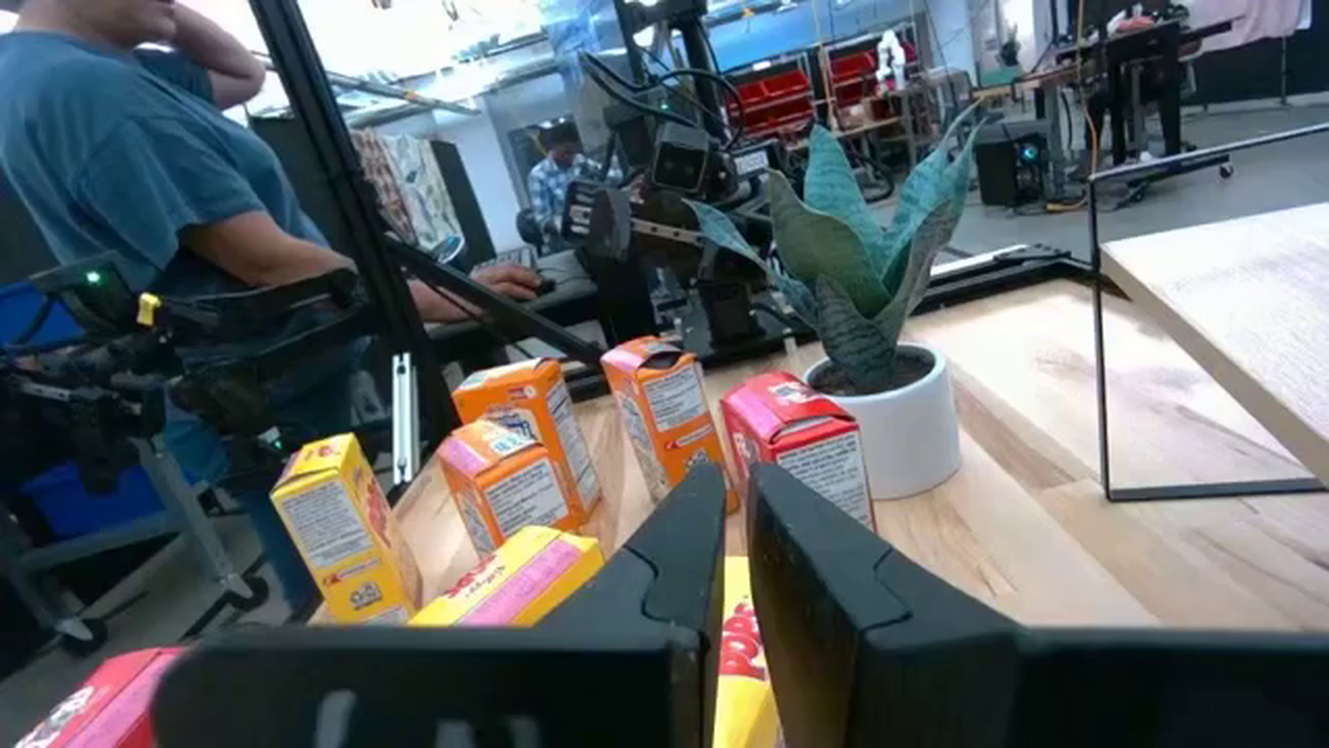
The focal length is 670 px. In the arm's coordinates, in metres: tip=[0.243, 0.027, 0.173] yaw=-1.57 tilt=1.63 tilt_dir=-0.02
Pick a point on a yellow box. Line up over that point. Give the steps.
Yellow box: at (740, 645)
Spot straight below the gripper: below the picture
Offset right in the picture ≈ -0.011 m
Offset up in the picture ≈ 0.048 m
Picture right, in the arm's axes = (cos(yaw), sin(yaw)) = (cos(-1.57), sin(-1.57)) = (0.001, -1.000)
Picture up, in the arm's axes = (-sin(yaw), cos(yaw)) = (1.000, 0.001)
Move = offset right · picture right + offset up · picture up = -0.011 · (0.001, -1.000) + 0.048 · (1.000, 0.001) = (0.048, 0.011) m
Goal = tip + move = (0.243, 0.027) + (0.048, 0.011) = (0.291, 0.038) m
Length of the move = √(0.048² + 0.011²) = 0.049 m
Lined up to begin with (within 0.02 m)? 0.049 ≥ 0.02, so no
